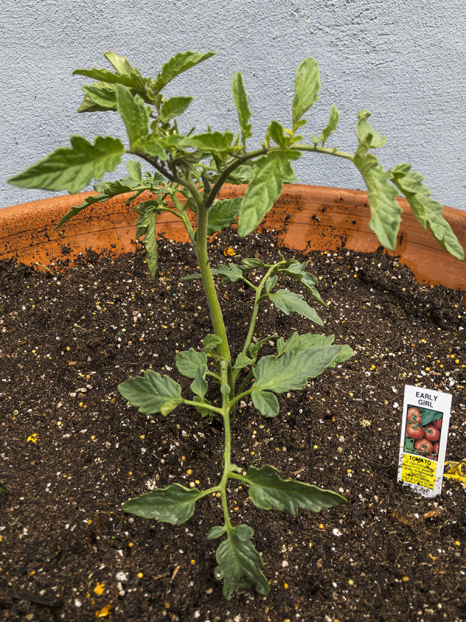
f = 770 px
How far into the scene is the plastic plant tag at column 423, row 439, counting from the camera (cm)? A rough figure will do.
47

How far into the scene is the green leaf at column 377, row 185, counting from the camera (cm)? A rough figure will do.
35

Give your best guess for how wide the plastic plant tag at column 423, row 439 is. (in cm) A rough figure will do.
3

